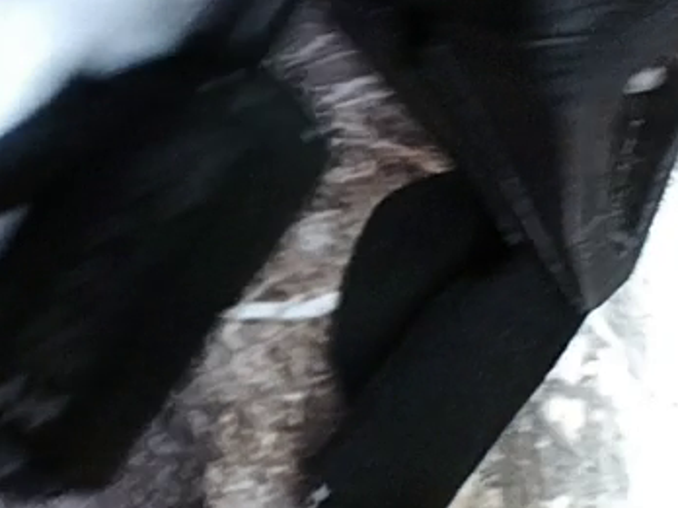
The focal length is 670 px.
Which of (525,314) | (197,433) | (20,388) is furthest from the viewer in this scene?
(197,433)

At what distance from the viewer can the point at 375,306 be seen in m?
0.14

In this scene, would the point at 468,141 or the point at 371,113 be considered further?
the point at 371,113

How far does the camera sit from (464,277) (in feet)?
0.44

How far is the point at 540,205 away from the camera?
0.10 metres

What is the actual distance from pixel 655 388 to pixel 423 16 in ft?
0.33

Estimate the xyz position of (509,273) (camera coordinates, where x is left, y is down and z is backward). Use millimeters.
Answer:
(-33, 4, -128)

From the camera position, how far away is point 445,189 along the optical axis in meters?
0.14

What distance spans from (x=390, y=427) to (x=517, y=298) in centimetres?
3.5

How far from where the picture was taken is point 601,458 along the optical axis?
0.435 feet

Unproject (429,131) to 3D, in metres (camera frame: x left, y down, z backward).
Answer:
(-0.015, -0.020, -0.108)

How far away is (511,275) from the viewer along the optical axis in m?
0.13

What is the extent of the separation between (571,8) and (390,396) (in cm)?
8.4

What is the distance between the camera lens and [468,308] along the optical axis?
0.422 feet

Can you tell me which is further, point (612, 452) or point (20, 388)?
point (612, 452)

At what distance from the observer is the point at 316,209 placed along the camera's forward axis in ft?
0.51

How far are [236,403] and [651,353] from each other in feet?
0.31

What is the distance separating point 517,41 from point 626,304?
0.298ft

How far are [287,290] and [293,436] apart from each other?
3.3 centimetres

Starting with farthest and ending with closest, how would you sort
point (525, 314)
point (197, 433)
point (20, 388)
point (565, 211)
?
point (197, 433) > point (525, 314) > point (565, 211) > point (20, 388)

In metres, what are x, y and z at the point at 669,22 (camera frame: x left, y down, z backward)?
(-0.042, -0.029, -0.074)

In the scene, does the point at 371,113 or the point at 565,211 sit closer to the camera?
the point at 565,211

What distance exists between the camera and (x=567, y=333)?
0.434ft
